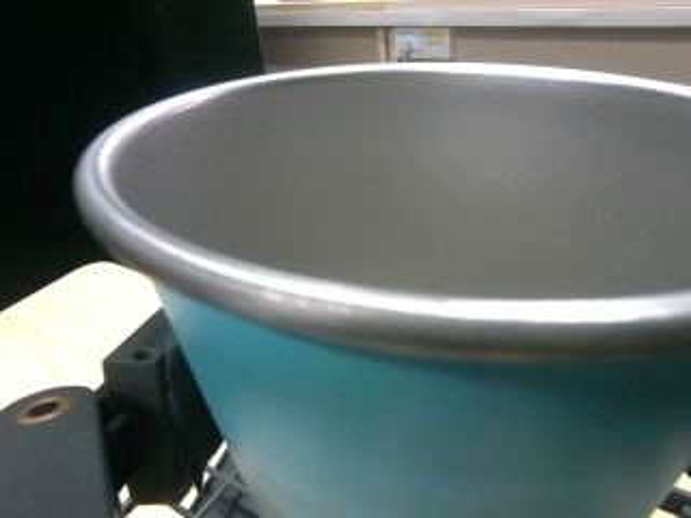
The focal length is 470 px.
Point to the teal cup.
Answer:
(469, 355)

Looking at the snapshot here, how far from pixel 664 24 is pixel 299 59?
1.108m

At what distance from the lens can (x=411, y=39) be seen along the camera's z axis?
1396mm

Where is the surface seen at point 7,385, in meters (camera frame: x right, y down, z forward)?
(-0.246, 0.093, 0.366)

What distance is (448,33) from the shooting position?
4.377 feet

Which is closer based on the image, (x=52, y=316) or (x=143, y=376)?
(x=143, y=376)

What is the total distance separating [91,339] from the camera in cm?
39.9

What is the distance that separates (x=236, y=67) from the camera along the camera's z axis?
3.813 ft

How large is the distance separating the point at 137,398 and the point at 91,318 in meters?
0.396

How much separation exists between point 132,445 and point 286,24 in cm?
173.9

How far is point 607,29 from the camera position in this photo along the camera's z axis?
1.136 metres

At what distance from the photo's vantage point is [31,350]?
15.57 inches

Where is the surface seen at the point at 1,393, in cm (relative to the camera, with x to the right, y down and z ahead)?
(-24.6, 9.7, 35.9)

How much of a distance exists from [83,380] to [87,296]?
115mm

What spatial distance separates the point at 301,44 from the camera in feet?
5.299

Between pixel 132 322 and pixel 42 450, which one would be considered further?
pixel 132 322

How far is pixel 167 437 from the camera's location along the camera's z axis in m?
0.074
